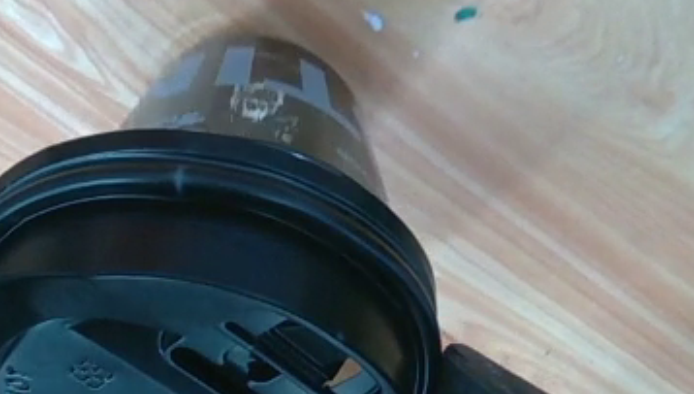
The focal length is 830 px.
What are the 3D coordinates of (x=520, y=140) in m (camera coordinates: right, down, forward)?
(0.051, -0.016, 0.262)

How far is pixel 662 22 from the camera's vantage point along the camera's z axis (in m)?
0.24

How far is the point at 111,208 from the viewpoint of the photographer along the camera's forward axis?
11.8cm

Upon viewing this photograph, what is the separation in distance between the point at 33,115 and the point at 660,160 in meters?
0.19

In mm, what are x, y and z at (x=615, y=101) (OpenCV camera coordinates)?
(76, -27, 256)

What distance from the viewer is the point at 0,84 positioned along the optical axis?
247 millimetres

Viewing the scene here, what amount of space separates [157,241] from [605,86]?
6.88 inches

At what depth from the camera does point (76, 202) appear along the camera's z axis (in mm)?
120

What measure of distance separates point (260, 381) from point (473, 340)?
7.44 inches

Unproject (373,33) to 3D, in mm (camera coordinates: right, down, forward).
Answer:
(6, -46, 242)

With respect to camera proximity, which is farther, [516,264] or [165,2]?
[516,264]

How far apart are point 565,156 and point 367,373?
0.522 feet

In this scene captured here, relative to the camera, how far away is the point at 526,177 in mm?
268

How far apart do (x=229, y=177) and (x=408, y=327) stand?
0.120ft

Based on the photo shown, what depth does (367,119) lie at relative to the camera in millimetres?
257

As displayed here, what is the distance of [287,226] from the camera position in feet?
0.39

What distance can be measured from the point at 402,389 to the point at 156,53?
0.497ft

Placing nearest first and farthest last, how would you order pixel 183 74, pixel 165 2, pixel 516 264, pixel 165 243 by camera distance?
pixel 165 243 < pixel 183 74 < pixel 165 2 < pixel 516 264

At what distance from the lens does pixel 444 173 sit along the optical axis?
0.27 metres

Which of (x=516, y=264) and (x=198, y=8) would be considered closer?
(x=198, y=8)

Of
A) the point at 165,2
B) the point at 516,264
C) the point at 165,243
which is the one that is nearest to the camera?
the point at 165,243

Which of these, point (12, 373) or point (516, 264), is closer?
point (12, 373)

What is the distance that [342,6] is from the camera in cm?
23.8
